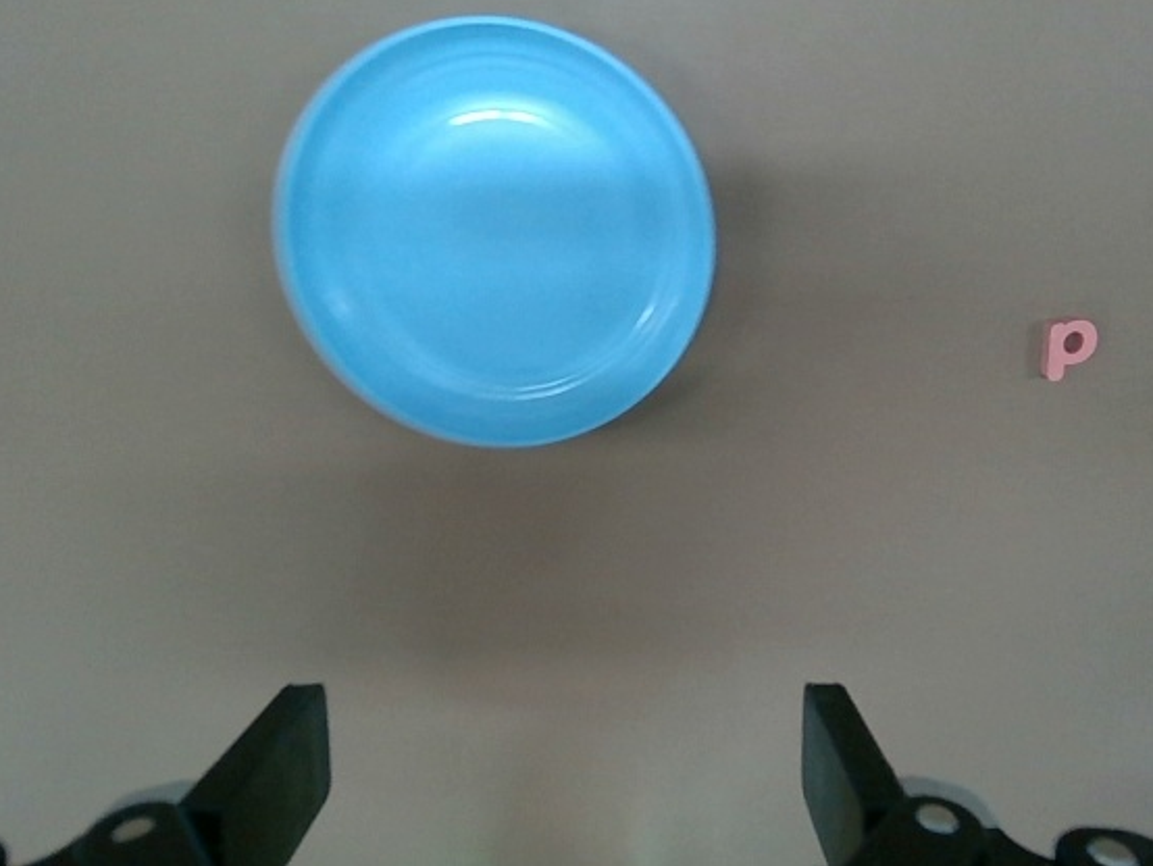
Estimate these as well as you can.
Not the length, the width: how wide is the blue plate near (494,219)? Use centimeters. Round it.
My estimate is 20 cm.

